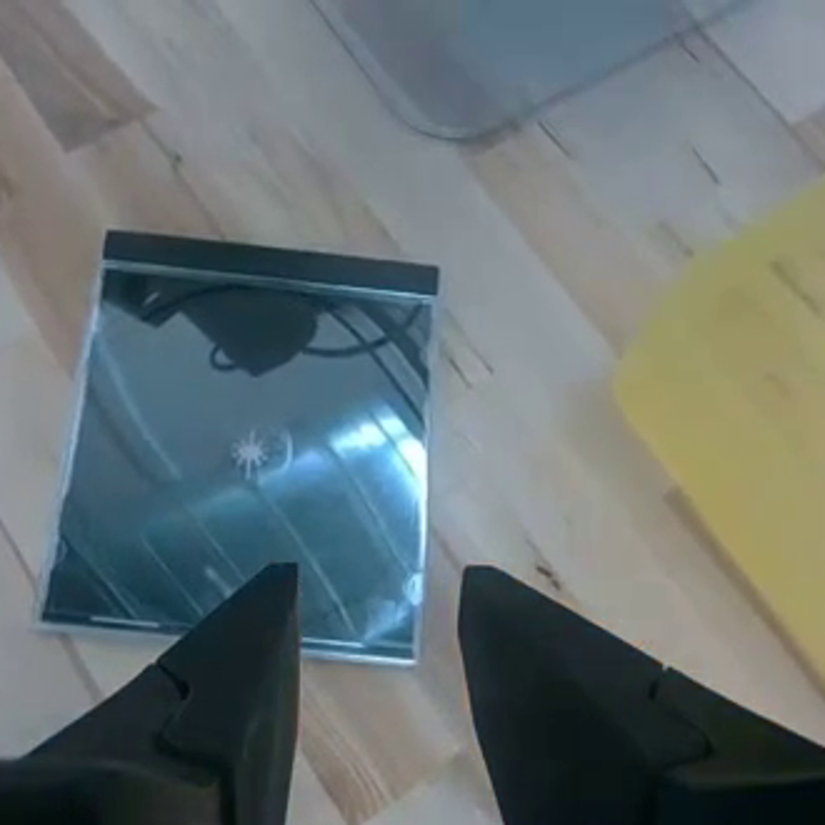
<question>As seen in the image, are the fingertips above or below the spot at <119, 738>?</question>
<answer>In the image, the fingertips are above the spot at <119, 738>.</answer>
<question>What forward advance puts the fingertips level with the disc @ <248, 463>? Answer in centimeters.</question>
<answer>17.0 cm.</answer>
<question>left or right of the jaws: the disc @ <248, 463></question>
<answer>That's left.</answer>
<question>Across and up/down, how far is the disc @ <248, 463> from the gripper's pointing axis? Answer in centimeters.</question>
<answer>It's 3.0 cm to the left and 4.7 cm down in the gripper's frame.</answer>
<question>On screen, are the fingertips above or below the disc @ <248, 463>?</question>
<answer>The fingertips appear below the disc @ <248, 463> in the image.</answer>
